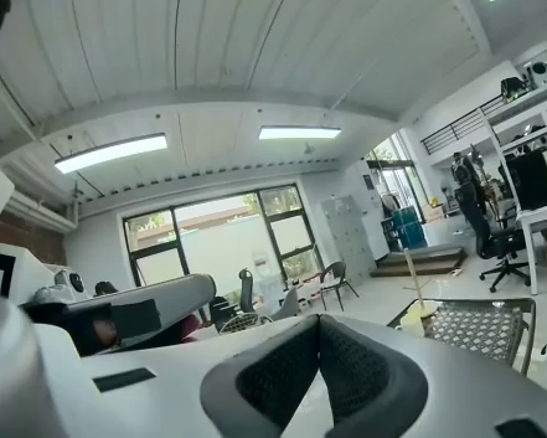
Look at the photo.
How much extra depth does the spot at (387,164) have over the spot at (206,127) (m)? Digits only.
2.87
How much extra depth does the spot at (323,268) have over the spot at (264,55) (m)? Digits only.
2.47
How much extra depth does the spot at (370,225) have over the spot at (426,257) (m)? Digits only.
1.33
Depth reading at the spot at (359,93) (m)? Digits only.
2.12
